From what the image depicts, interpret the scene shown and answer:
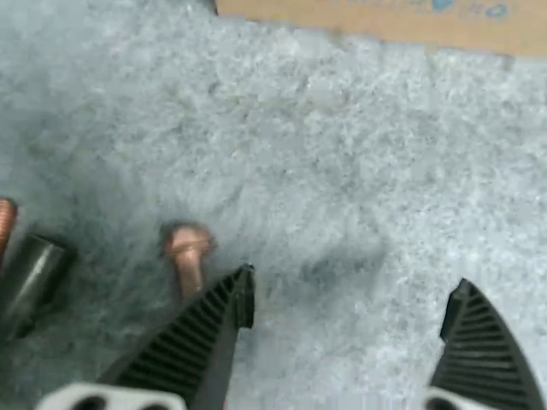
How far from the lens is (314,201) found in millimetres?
150

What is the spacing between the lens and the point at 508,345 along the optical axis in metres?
0.089

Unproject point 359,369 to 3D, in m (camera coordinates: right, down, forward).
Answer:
(0.027, 0.058, 0.136)

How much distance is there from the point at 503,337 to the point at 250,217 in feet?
0.295

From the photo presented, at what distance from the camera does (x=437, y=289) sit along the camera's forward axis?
0.144 metres

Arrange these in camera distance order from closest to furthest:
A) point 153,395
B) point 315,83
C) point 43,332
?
point 153,395 < point 43,332 < point 315,83

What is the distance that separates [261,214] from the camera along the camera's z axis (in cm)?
14.8

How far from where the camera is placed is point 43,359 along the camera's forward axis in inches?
5.25

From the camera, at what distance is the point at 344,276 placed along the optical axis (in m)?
0.144

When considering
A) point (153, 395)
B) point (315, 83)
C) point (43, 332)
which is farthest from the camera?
point (315, 83)

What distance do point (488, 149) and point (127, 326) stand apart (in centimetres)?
15.6

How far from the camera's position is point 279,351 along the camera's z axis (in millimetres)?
137

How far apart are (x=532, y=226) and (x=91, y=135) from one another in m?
0.177

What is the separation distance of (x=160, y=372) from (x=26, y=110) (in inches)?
5.09

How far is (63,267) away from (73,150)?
0.045 metres

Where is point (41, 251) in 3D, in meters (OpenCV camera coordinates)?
(-0.086, 0.016, 0.137)

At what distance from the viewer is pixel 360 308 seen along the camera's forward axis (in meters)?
0.141

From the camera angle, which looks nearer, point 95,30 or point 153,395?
point 153,395

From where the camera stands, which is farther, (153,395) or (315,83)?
(315,83)

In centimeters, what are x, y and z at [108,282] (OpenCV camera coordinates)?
(-6.3, 2.8, 14.0)

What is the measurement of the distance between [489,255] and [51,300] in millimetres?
162

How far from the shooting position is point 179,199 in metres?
0.148

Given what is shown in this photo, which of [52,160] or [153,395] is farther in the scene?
[52,160]
